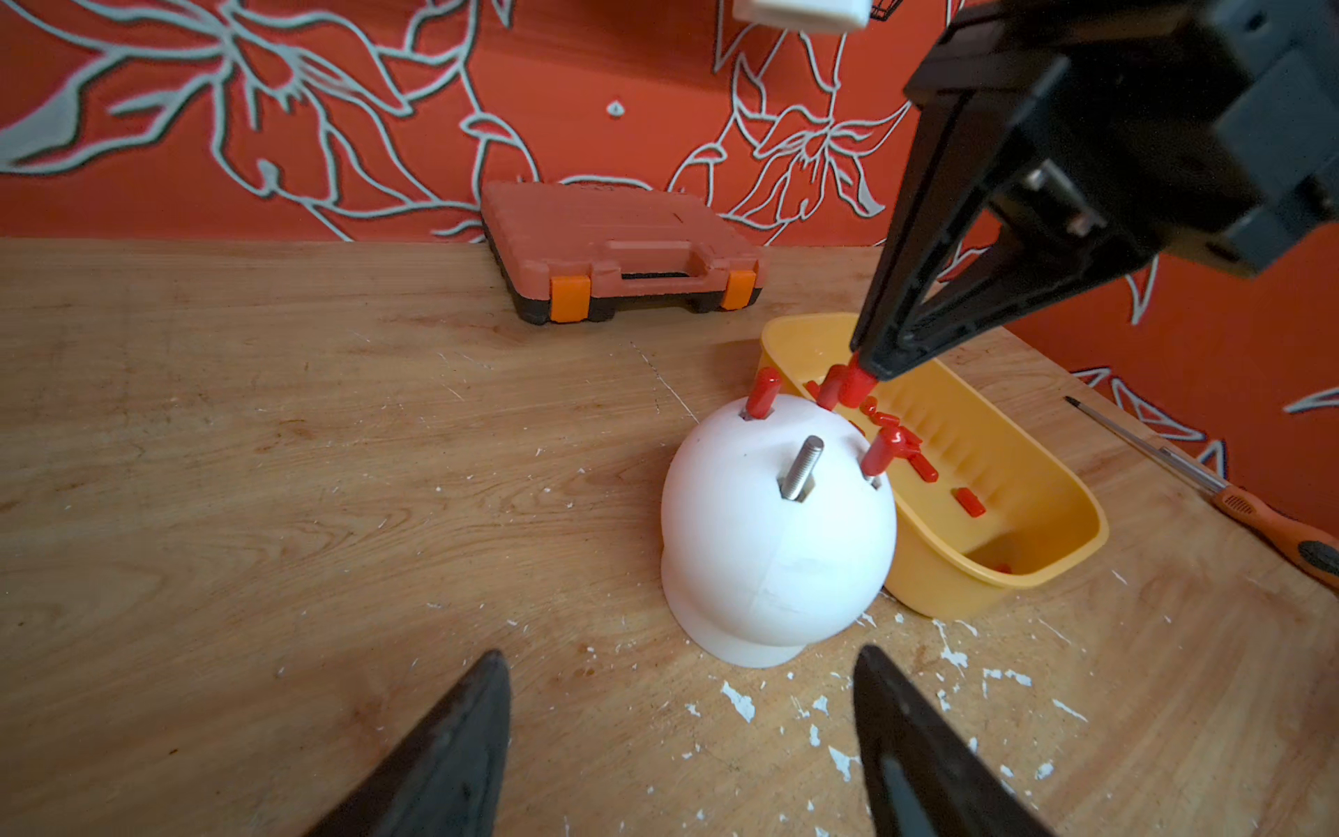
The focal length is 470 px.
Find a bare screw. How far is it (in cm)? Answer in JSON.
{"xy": [792, 483], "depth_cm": 18.8}
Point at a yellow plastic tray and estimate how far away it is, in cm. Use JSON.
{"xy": [1039, 530], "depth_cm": 33.8}
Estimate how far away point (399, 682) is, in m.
0.208
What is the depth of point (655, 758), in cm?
20.9
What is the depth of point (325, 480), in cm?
26.9
